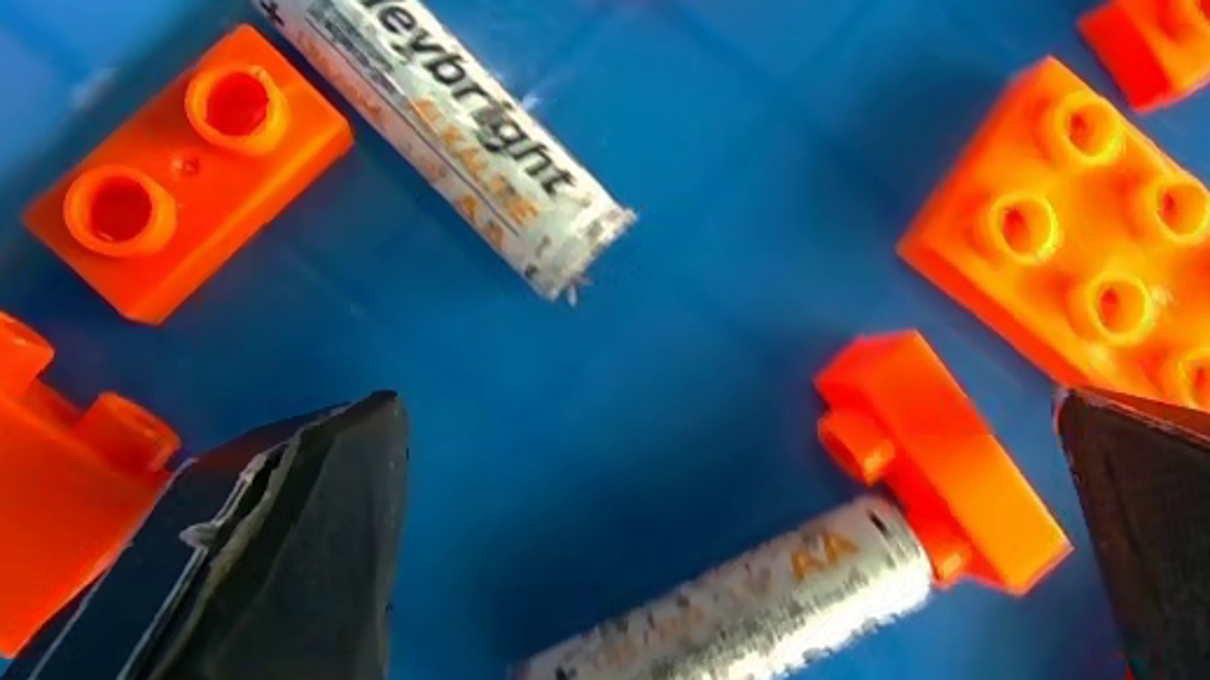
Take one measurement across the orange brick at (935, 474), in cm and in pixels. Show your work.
Physical size ≈ 3.5 cm
Edges: (841, 349), (1023, 592)
Size in the image = √((1023 − 841)² + (592 − 349)²) = 304 px
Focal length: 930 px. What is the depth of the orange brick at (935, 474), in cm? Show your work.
Depth = focal length × physical size / size in the image = 930 × 3.5 / 304 = 10.7 cm
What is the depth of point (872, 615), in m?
0.105
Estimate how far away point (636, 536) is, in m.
0.112
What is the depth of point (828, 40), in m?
0.121
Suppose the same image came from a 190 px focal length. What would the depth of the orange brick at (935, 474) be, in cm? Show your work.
Depth = focal length × physical size / size in the image = 190 × 3.5 / 304 = 2.2 cm
